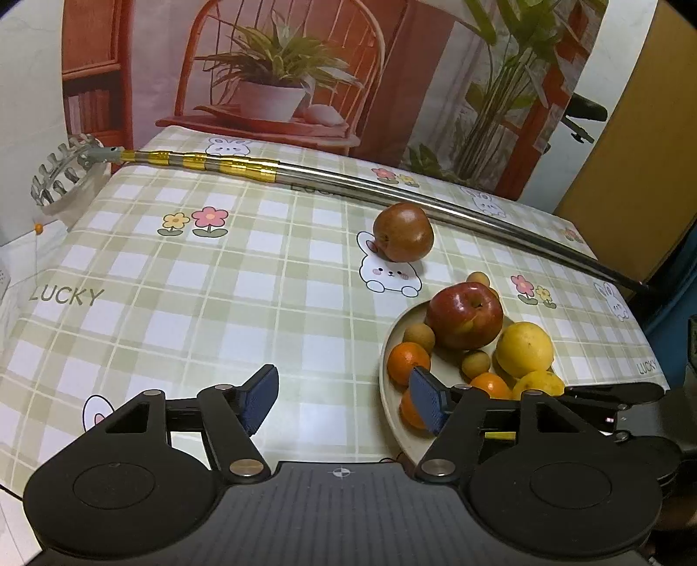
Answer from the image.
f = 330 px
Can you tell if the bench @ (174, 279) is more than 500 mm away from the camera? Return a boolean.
False
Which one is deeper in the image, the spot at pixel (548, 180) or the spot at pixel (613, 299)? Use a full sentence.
Comparing the spot at pixel (548, 180) and the spot at pixel (613, 299), the more distant object is the spot at pixel (548, 180).
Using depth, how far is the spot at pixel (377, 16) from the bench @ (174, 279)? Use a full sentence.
In the real scene, the spot at pixel (377, 16) and the bench @ (174, 279) are separated by 609 mm, point to point.
